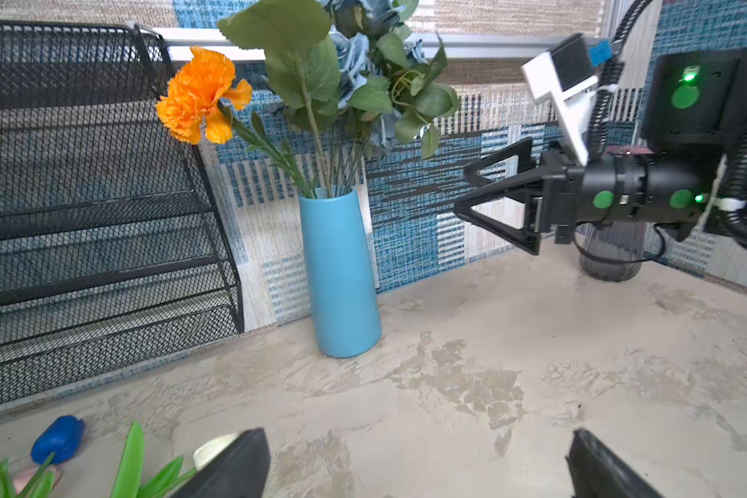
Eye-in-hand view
If the blue vase is your reference, is the orange bloom up or down in this image?

up

which way vertically in the image should the gripper go to back away from the large leaf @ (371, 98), down or up?

down

Judging by the picture, is the gripper right of the large leaf or left of it?

right

